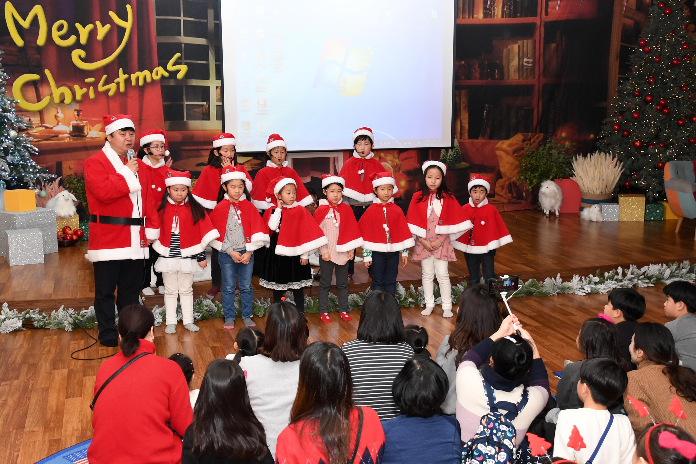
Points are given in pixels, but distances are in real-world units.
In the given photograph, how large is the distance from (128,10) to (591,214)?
6.26 m

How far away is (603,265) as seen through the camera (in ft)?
18.4

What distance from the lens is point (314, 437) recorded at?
65.9 inches

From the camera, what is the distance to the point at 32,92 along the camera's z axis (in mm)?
6457

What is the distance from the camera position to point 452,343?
8.80 feet

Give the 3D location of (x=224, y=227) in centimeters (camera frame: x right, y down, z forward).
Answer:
(-88, -3, 425)

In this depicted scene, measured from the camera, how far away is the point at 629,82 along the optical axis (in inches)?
337

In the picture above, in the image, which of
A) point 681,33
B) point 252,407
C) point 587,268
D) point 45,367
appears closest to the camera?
point 252,407

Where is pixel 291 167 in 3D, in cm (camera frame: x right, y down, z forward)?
(-70, -80, 743)

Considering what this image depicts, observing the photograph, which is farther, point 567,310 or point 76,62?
point 76,62

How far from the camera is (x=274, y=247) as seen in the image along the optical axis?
448 cm

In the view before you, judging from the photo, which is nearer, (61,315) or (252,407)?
(252,407)

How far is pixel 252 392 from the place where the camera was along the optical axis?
2240 mm

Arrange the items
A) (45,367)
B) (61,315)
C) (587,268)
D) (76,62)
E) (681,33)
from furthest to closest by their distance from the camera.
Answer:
(681,33) > (76,62) > (587,268) > (61,315) > (45,367)

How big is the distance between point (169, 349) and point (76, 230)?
3.04m

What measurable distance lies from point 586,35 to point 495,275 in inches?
214

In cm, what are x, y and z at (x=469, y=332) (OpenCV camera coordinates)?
(54, 45, 267)

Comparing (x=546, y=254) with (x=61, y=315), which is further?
(x=546, y=254)

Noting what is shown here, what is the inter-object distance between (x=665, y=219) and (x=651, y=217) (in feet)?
0.67

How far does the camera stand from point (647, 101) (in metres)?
8.31

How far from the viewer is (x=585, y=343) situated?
2721mm

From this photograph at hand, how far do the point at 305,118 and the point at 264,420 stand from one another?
5339 millimetres

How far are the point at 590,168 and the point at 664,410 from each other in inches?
254
